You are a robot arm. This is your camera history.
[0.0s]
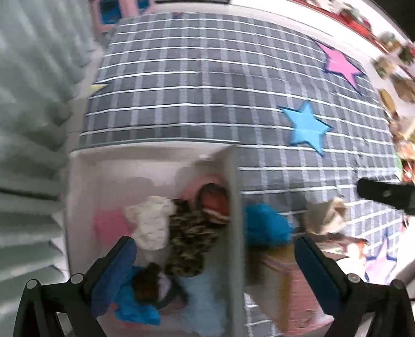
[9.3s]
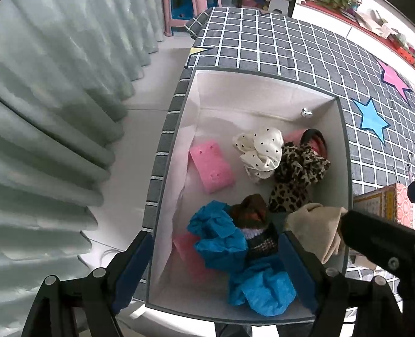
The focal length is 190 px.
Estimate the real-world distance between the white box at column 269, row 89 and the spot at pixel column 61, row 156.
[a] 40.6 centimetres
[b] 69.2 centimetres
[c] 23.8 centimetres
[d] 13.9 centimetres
b

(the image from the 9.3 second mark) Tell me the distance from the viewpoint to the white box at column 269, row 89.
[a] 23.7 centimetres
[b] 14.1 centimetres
a

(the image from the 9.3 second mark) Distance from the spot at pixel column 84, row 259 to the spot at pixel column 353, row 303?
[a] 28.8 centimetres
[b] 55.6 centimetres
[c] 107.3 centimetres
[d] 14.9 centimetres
c

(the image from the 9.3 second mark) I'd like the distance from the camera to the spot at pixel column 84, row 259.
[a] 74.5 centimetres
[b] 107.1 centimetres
a

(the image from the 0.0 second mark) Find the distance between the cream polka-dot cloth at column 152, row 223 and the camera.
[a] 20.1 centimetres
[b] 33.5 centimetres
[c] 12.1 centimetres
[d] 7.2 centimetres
a

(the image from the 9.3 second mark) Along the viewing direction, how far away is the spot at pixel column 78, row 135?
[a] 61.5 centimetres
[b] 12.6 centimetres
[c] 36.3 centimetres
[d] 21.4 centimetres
a

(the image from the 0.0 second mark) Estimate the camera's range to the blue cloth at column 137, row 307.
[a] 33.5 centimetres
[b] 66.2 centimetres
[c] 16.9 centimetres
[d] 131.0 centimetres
c

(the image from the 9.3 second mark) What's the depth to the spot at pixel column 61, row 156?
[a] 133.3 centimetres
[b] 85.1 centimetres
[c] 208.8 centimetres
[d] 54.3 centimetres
d

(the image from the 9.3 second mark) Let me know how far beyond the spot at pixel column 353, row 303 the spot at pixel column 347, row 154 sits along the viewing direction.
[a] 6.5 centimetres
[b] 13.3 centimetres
b

